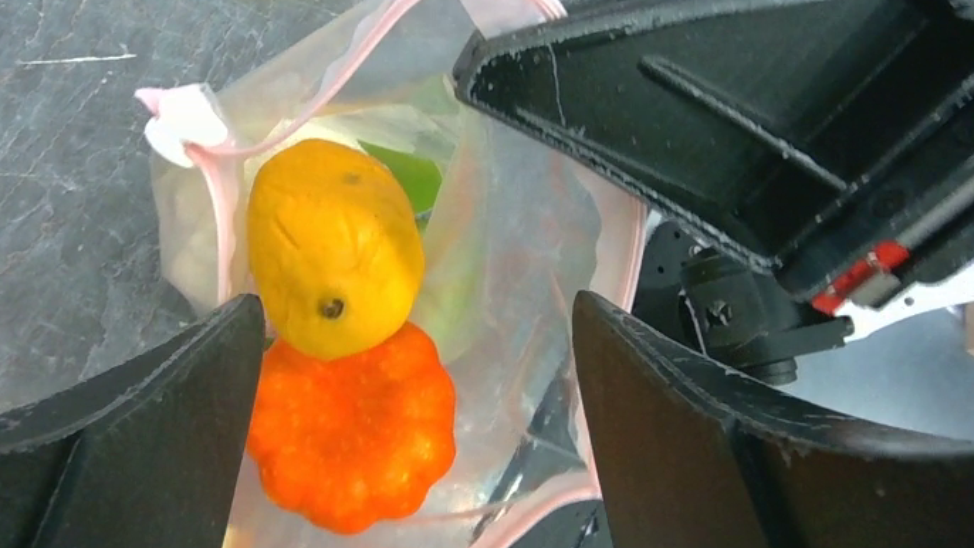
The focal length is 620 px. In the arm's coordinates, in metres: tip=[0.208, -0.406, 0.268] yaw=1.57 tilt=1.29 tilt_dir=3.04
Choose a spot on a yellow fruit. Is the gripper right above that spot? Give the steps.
Yellow fruit: pixel (332, 232)
Spot straight below the gripper: (347, 360)
Offset right in the image: about -0.018 m
Offset up in the image: about 0.024 m
Image right, in the arm's axes = (cos(yaw), sin(yaw)) = (cos(1.57), sin(1.57)) = (0.001, 1.000)
Image up, in the arm's axes = (-sin(yaw), cos(yaw)) = (-1.000, 0.001)
Move = offset right * image right + offset up * image up = -0.018 * (0.001, 1.000) + 0.024 * (-1.000, 0.001) = (-0.024, -0.018) m
Goal = tip + move = (0.208, -0.406) + (-0.024, -0.018) = (0.184, -0.424) m
Length of the move = sqrt((-0.024)^2 + (-0.018)^2) = 0.030 m
Lined up (within 0.02 m)? 0.030 >= 0.02, so no
